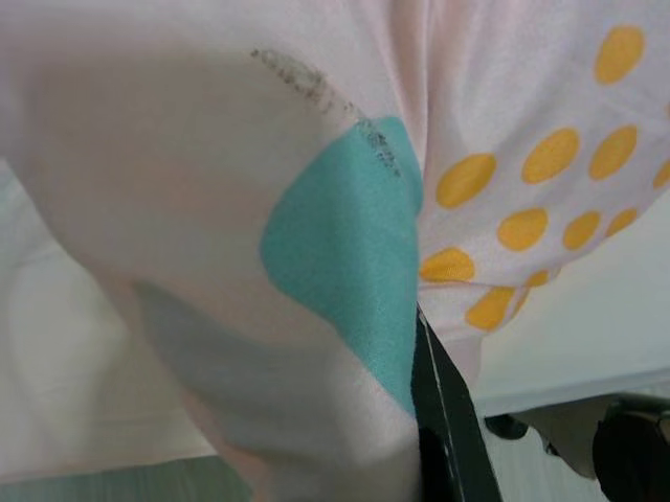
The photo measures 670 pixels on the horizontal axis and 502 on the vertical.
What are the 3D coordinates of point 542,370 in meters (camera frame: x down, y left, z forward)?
(0.067, -0.114, 0.235)

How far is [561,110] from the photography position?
96 millimetres

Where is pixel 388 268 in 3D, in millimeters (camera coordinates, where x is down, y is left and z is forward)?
(3, -7, 61)

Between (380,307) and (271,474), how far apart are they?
0.114 feet

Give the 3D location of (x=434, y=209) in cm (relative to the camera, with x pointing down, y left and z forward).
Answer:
(-0.9, -2.2, 9.9)

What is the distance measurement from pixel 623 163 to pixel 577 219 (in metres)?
0.018

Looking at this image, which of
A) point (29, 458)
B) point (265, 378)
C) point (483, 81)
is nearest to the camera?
point (265, 378)

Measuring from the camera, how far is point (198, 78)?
70 millimetres

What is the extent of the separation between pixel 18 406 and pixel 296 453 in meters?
0.278

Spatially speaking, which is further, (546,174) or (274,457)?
(546,174)

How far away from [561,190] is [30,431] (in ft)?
1.022

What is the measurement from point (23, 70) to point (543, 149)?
10.9cm

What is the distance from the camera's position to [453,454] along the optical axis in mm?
62

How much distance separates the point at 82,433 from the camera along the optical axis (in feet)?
0.833

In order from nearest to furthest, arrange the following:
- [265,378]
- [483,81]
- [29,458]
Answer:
1. [265,378]
2. [483,81]
3. [29,458]

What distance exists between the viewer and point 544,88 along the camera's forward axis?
0.304 ft

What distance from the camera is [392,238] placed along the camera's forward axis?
6.1 centimetres

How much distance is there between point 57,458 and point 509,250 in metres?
0.286

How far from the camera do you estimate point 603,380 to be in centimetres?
23.8

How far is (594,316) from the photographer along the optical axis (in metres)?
0.237

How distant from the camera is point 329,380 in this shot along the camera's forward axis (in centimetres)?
6.1

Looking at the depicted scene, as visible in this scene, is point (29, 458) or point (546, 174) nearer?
point (546, 174)
